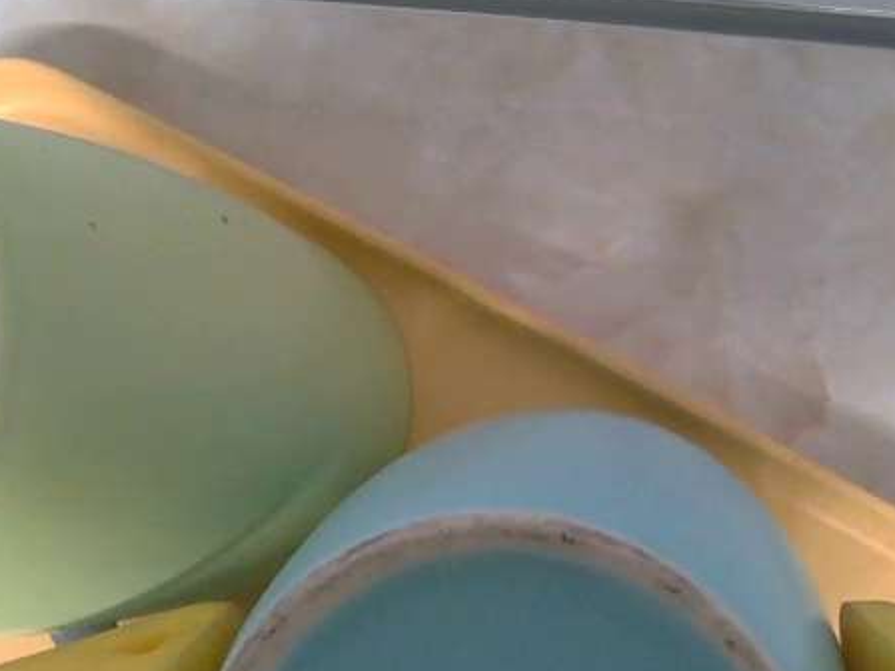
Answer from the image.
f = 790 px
1. Scanning the photo bottom row first and moving up, which gets encountered earlier, the green mug at 146,382 or the light blue mug at 556,618?
(A) the green mug
(B) the light blue mug
(B) the light blue mug
2. Which side of the light blue mug at 556,618 needs a block so the green mug at 146,382 can't slide sideways into it, left or right, from the camera's view?
(A) left
(B) right
(A) left
3. Suppose the light blue mug at 556,618 and the green mug at 146,382 swapped spots. In the image, which side of the green mug at 146,382 would the light blue mug at 556,618 then be on: right or left?
(A) left
(B) right
(A) left
